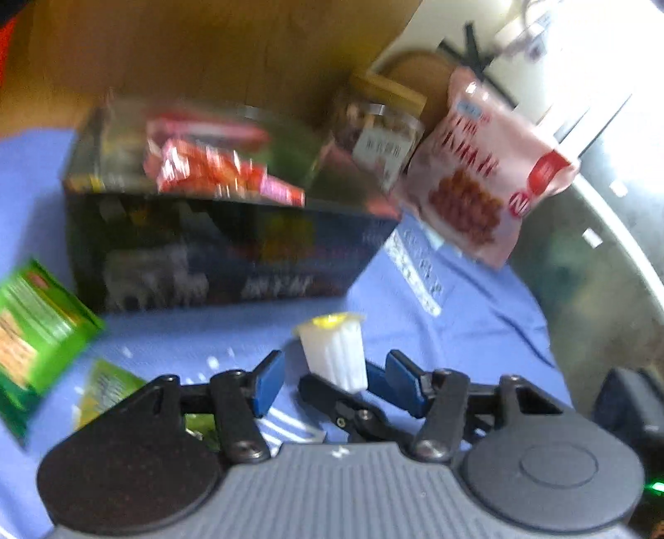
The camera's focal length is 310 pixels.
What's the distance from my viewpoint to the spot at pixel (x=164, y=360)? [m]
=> around 0.142 m
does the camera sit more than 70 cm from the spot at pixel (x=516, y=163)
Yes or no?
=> no
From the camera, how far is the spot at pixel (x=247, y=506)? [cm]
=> around 4.4 cm
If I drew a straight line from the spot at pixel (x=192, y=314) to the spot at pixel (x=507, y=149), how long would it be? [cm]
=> around 39.2 cm
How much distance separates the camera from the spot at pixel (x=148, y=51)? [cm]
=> around 18.5 cm
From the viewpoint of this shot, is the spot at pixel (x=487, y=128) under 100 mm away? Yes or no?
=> no
